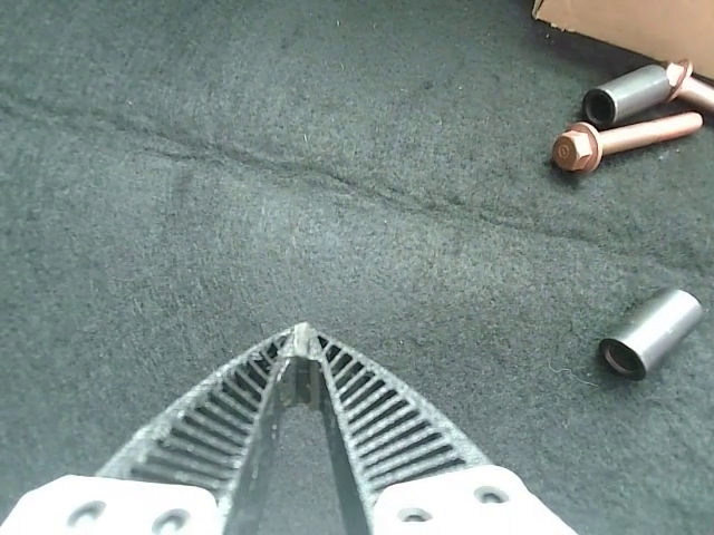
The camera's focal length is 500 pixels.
What is the longest dimension of the sleeve, in cm?
The true length of the sleeve, not its pixel size, is 3.7 cm.
